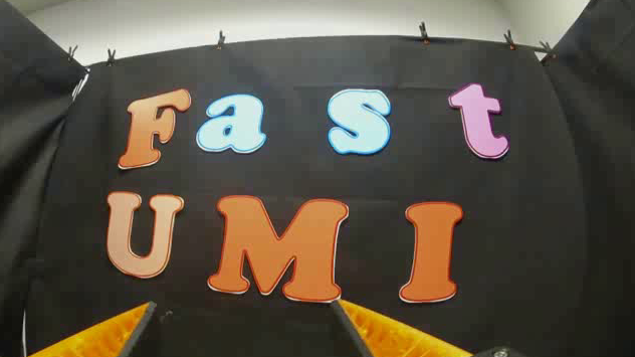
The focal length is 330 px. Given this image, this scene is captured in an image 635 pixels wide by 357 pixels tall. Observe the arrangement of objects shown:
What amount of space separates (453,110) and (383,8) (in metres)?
1.35

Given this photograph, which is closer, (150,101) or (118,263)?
(118,263)

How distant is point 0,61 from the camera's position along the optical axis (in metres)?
0.69

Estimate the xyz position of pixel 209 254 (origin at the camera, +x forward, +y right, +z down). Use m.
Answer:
(0.853, -0.290, 0.246)

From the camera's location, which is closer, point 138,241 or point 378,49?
point 138,241

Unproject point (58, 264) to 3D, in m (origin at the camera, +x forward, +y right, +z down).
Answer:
(0.828, -0.853, 0.357)

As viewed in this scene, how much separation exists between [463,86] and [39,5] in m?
3.31

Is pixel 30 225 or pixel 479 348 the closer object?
pixel 479 348

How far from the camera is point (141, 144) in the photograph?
1014 mm

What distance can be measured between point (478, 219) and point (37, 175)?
4.890 ft

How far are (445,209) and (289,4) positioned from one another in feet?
5.89

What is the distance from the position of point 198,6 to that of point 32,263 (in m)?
2.07

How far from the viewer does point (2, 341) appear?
541 mm

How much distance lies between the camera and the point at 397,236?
852 millimetres

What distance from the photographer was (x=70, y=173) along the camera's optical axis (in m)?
0.97

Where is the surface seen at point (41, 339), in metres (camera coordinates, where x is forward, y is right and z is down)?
(0.695, -0.891, 0.667)

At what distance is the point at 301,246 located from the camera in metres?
0.85

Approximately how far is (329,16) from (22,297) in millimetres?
2254

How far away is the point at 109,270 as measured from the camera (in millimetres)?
835

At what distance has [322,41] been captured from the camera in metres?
1.16

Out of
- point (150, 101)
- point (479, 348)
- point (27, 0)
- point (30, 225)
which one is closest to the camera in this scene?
point (479, 348)

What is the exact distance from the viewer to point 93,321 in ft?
2.50

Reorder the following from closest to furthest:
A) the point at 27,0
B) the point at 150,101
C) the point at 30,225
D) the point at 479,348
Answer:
the point at 479,348 → the point at 30,225 → the point at 150,101 → the point at 27,0
